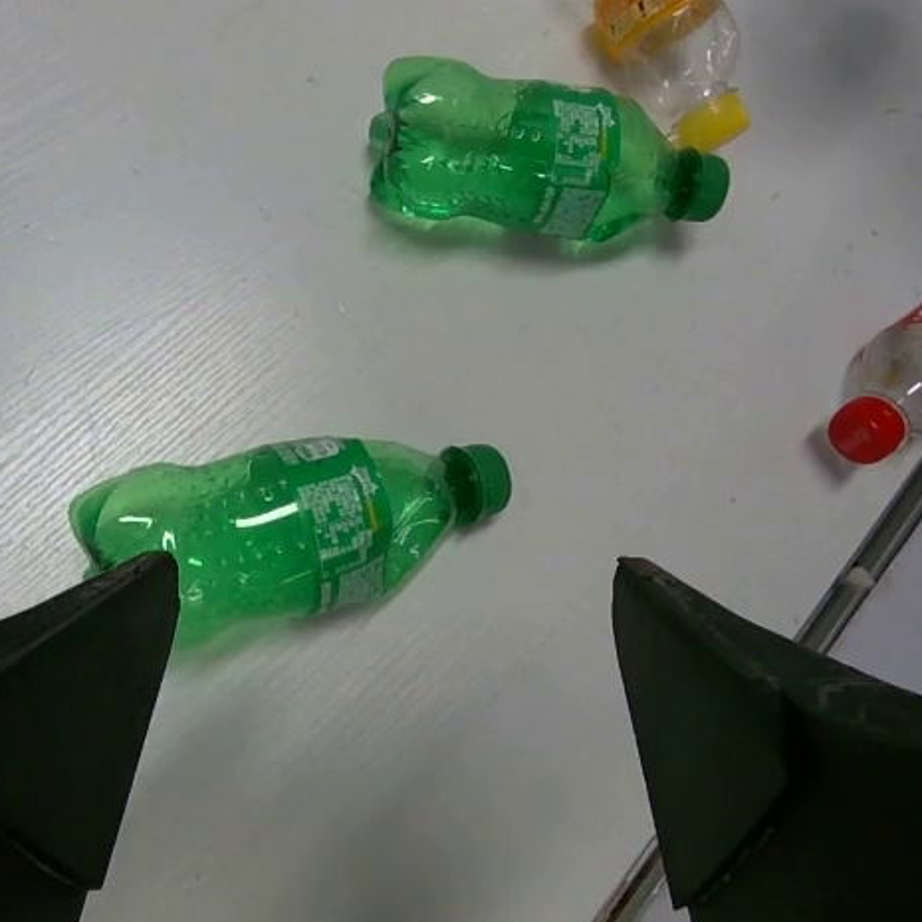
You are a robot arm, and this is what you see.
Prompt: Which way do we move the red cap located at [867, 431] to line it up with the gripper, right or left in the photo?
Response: Left

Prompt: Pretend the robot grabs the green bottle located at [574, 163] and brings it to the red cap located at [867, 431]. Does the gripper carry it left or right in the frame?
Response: Right

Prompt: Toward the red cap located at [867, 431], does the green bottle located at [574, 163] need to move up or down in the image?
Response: Down

